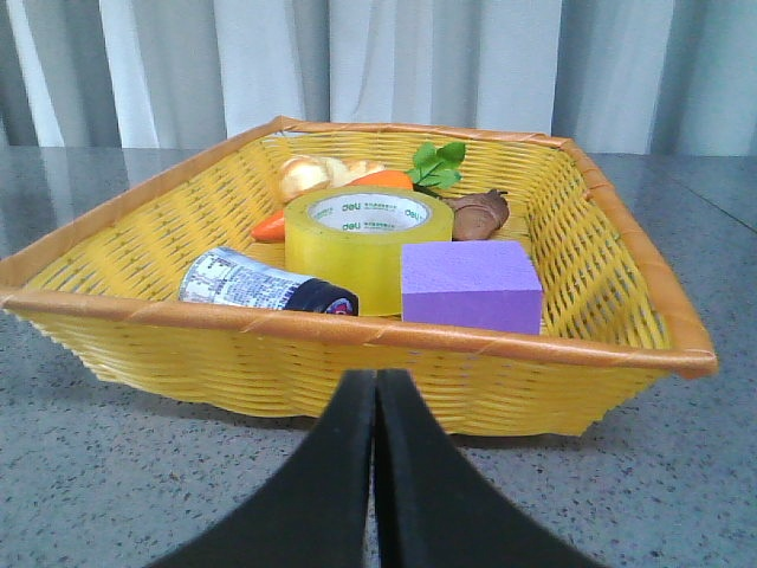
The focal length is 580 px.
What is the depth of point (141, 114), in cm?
72.4
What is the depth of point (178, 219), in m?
0.368
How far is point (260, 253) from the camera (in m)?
0.430
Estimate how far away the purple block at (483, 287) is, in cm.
25.3
